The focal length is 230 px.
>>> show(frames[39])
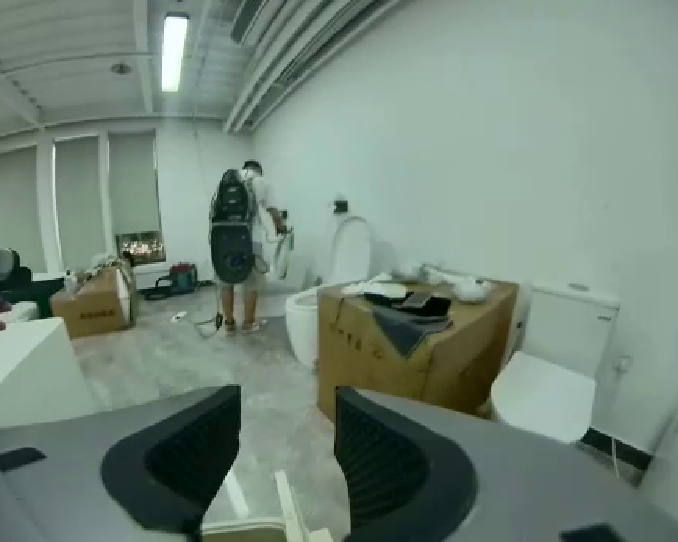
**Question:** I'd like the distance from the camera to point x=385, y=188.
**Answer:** 1.61 m

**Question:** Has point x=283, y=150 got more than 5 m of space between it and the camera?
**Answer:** no

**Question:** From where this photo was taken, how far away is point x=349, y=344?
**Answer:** 0.83 m

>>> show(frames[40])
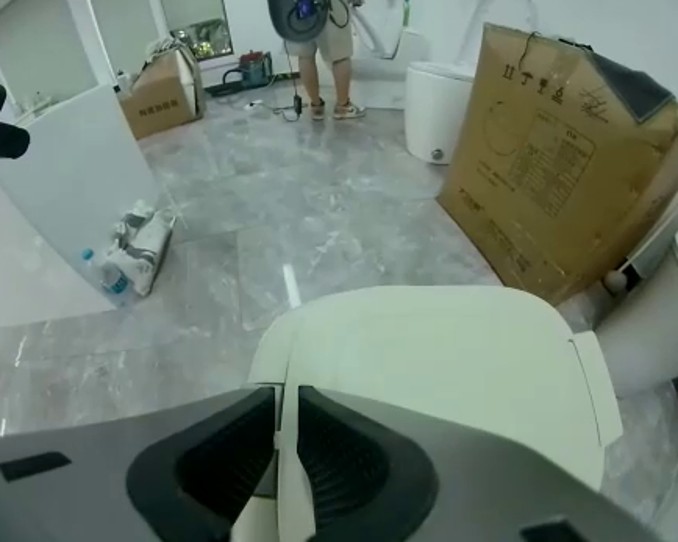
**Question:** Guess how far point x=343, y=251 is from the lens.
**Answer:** 0.73 m

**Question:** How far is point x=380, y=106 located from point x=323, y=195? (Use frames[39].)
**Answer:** 0.93 m

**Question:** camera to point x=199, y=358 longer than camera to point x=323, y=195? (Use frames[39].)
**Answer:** no

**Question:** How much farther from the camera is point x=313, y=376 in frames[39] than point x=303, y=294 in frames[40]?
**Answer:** 0.73 m

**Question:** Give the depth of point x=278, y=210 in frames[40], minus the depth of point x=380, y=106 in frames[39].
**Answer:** -0.64 m

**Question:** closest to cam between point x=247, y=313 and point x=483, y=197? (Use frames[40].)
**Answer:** point x=247, y=313

